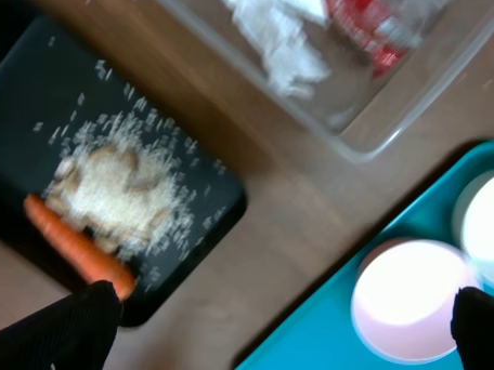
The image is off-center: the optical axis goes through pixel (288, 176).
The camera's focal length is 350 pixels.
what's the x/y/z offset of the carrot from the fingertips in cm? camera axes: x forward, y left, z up (23.2, 18.0, -4.8)
